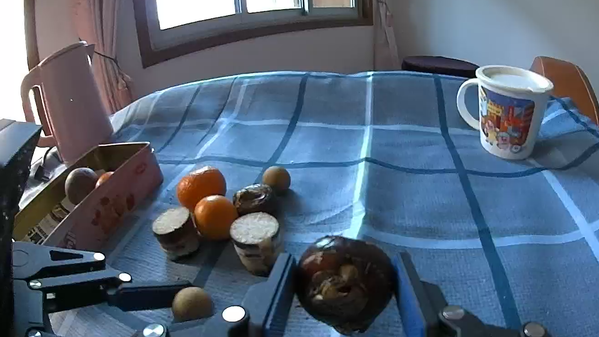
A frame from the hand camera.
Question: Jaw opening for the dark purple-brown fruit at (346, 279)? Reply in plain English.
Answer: To fit around the dark purple-brown fruit at (346, 279), the fingers should spread 4.0 cm.

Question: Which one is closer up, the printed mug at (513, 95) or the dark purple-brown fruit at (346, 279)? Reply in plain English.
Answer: Between the printed mug at (513, 95) and the dark purple-brown fruit at (346, 279), the one that comes first in depth is the dark purple-brown fruit.

